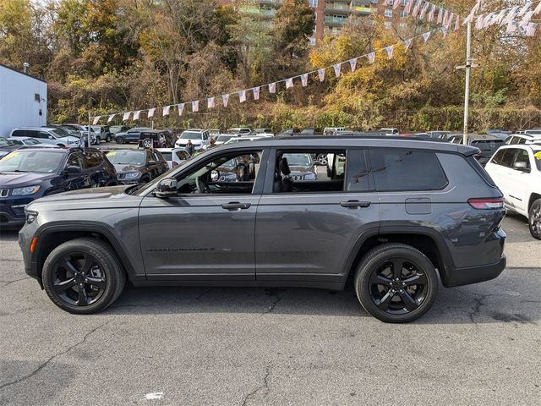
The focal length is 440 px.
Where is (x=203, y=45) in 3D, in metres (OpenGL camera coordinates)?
(-7.12, 16.70, -46.25)

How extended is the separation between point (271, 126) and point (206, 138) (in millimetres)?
14502

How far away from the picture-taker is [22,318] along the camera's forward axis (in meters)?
4.30

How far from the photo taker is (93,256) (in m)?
4.34

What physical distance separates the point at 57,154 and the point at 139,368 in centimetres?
723

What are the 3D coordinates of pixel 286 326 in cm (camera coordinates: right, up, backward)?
(16, -118, -418)

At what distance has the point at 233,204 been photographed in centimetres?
423

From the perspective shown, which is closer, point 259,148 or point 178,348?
point 178,348

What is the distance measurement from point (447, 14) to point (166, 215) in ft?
62.3

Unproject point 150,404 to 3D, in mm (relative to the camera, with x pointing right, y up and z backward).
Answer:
(-805, -1348, -2920)

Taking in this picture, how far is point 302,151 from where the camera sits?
446 centimetres

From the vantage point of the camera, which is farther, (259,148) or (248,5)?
(248,5)

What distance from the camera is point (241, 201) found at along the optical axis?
14.0 ft

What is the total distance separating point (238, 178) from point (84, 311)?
278 cm

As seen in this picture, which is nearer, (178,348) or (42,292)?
(178,348)

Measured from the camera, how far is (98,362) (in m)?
3.48

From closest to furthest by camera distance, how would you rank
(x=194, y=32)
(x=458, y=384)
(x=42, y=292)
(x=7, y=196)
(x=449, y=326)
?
(x=458, y=384) → (x=449, y=326) → (x=42, y=292) → (x=7, y=196) → (x=194, y=32)

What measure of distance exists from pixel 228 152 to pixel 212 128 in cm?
3817

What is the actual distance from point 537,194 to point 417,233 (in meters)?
5.48

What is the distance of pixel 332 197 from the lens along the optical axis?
4227mm

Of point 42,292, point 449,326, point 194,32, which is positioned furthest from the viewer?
point 194,32

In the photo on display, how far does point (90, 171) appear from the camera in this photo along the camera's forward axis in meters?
9.80

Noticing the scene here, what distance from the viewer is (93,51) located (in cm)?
4766
